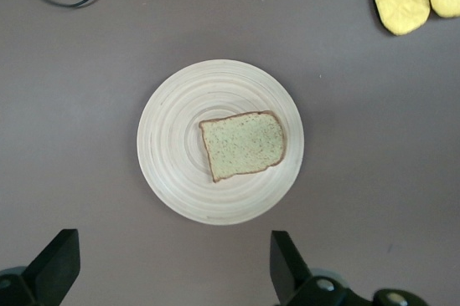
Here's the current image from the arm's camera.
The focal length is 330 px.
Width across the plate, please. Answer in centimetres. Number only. 30.7
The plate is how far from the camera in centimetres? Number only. 59.8
